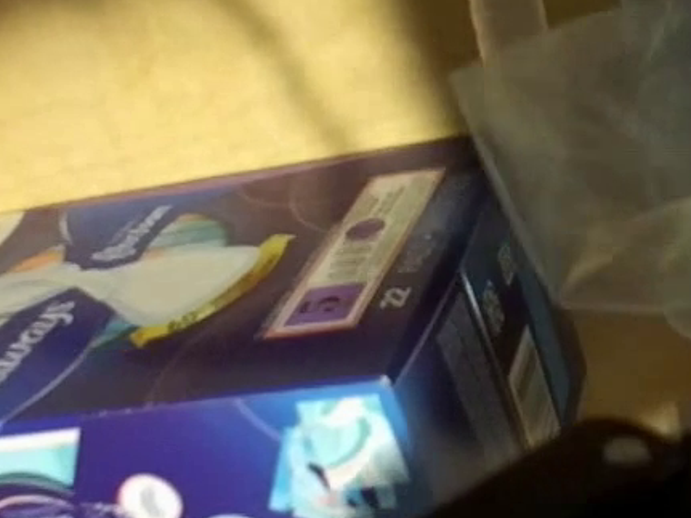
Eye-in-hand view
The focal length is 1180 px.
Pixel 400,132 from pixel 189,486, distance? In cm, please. I get 14.0 cm.
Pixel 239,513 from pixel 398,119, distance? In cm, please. I get 14.2 cm.
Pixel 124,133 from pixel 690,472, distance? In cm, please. I get 30.6 cm.
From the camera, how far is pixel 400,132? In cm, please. It's roughly 37.2 cm from the lens.
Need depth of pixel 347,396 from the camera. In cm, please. Maybe 25.3 cm.
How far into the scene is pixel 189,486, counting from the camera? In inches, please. The camera is 11.0 in from pixel 189,486.
